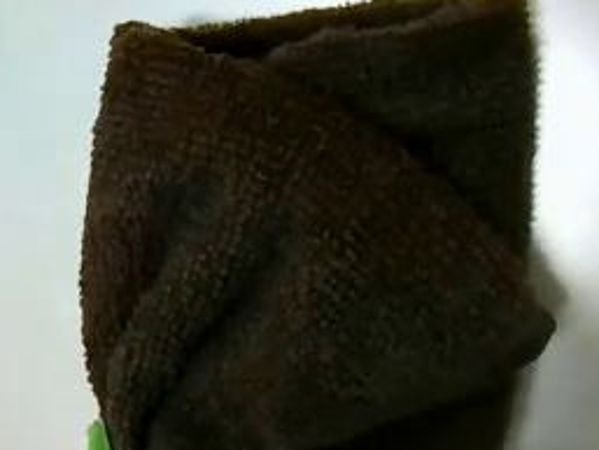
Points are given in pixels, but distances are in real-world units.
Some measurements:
The Euclidean distance from the spot at pixel (313, 448) to the spot at pixel (404, 169) measures 4.4 cm.
The camera sees the spot at pixel (313, 448) at a depth of 12.8 cm.
The segment joining the spot at pixel (576, 19) and the spot at pixel (527, 241) has a length of 3.6 cm.
For the spot at pixel (527, 241) versus the spot at pixel (40, 122), closer to the camera is the spot at pixel (527, 241).
The vector from the spot at pixel (40, 122) to the spot at pixel (504, 437) has a length of 10.9 cm.
The depth of the spot at pixel (504, 437) is 14.6 cm.
